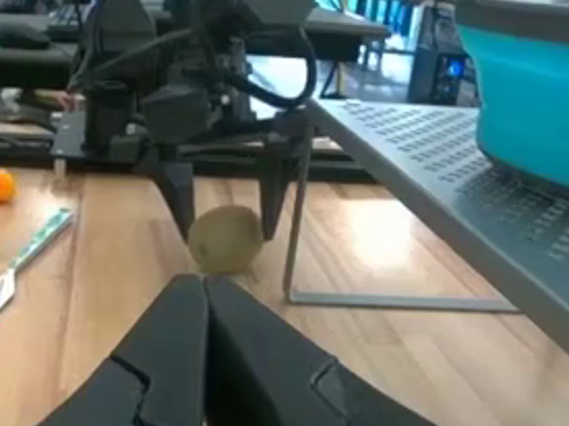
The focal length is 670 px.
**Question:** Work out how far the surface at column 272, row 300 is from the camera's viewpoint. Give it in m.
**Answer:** About 0.522 m.

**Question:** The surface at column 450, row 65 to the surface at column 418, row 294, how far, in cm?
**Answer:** 507.8 cm

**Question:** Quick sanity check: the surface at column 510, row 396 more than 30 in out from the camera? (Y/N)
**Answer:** N

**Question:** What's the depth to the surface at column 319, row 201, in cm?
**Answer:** Maybe 74.3 cm.

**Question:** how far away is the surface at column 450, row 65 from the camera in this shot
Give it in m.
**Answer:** It's about 5.381 m away.

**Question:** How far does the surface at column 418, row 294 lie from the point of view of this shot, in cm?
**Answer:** It's 56.9 cm away.

